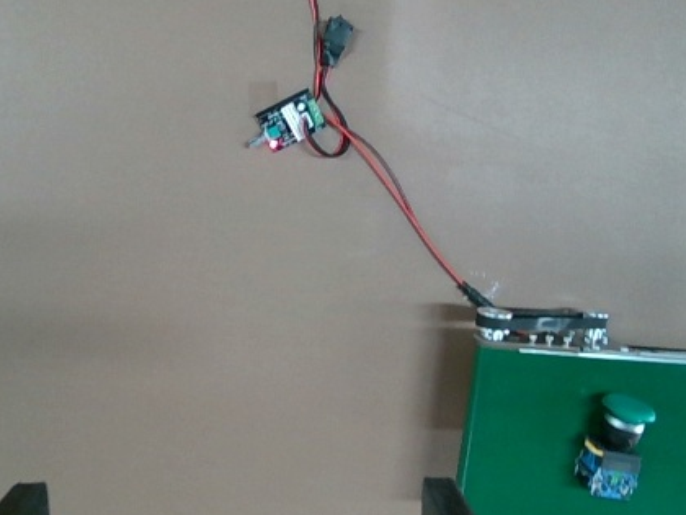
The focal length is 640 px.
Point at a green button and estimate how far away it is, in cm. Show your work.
Position in the image: (631, 411)
Edges: (603, 398), (654, 420)
Size in pixels = √((654 − 603)² + (420 − 398)²) = 56 px
Real size ≈ 4.3 cm
Depth = focal length × real size ÷ size in pixels = 640 × 4.3 ÷ 56 = 49.1 cm
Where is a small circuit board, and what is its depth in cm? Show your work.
Position in the image: (286, 121)
Edges: (249, 142), (319, 107)
Size in pixels = √((319 − 249)² + (142 − 107)²) = 78 px
Real size ≈ 6.4 cm
Depth = focal length × real size ÷ size in pixels = 640 × 6.4 ÷ 78 = 52.5 cm
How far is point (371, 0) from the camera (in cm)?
51.3
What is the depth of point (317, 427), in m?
0.572
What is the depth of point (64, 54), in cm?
50.7
